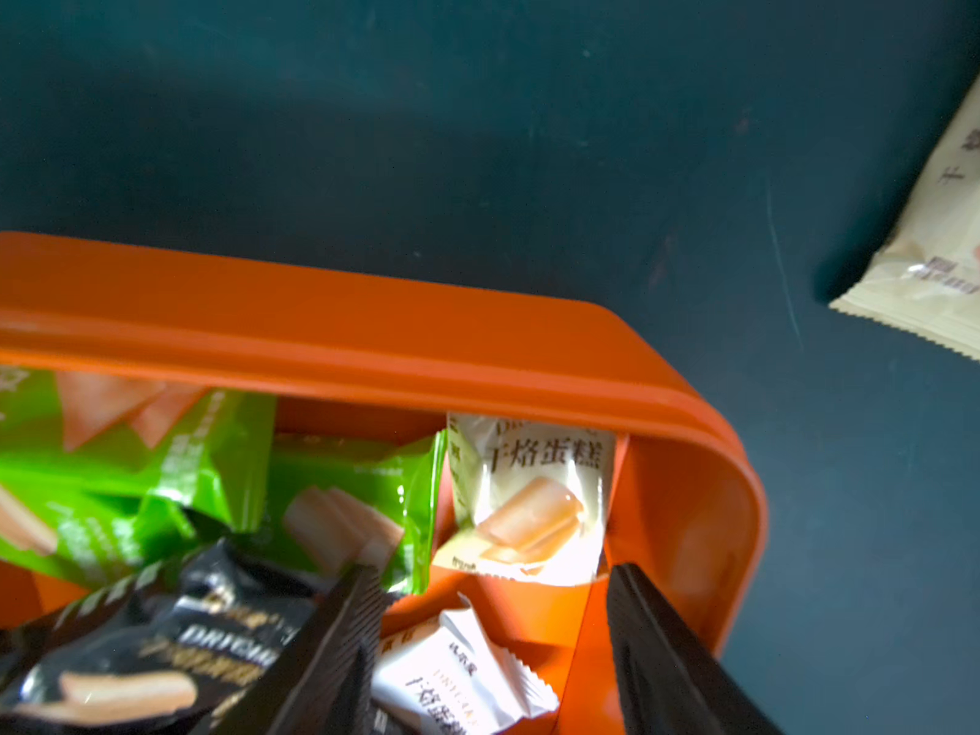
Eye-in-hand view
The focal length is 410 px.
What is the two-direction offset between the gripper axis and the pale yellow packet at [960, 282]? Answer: Aligning the claw with the pale yellow packet at [960, 282] in the gripper frame takes 12.3 cm right and 5.8 cm up.
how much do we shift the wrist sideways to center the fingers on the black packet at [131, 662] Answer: 8.2 cm left to line up with the black packet at [131, 662].
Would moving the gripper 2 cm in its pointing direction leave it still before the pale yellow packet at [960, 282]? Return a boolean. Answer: true
